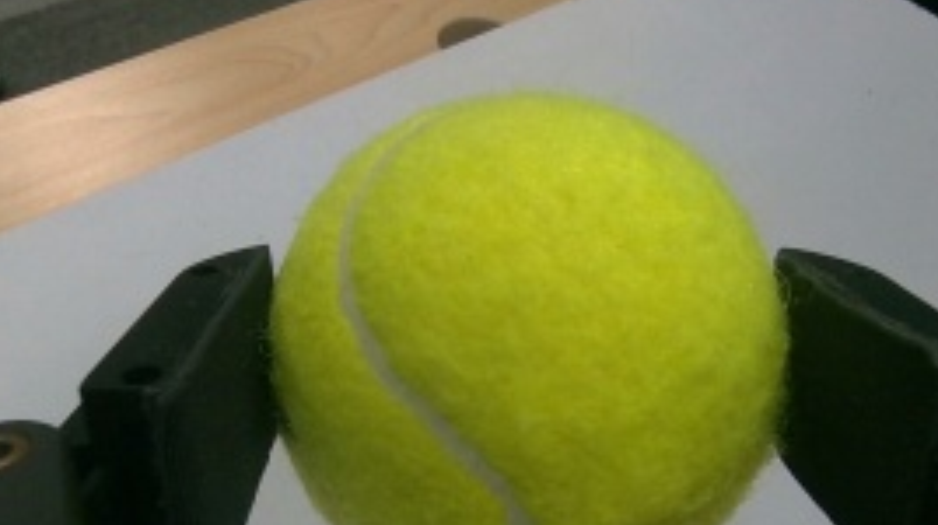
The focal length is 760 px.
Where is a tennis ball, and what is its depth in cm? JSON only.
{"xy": [530, 327], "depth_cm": 8.3}
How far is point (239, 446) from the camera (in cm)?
9.4
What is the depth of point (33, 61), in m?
1.356
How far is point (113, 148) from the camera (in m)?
0.349
